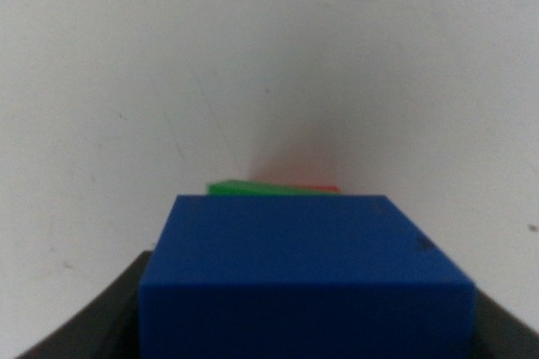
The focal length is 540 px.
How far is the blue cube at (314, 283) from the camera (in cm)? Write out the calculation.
Actual size: about 6.0 cm
Endpoints: (141, 283), (472, 283)
Apparent size = 472 - 141 = 331 px
Distance = focal length * actual size / apparent size = 540 * 6.0 / 331 = 9.8 cm
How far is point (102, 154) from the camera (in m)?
0.295
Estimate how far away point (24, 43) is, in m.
0.298
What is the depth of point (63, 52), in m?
0.296
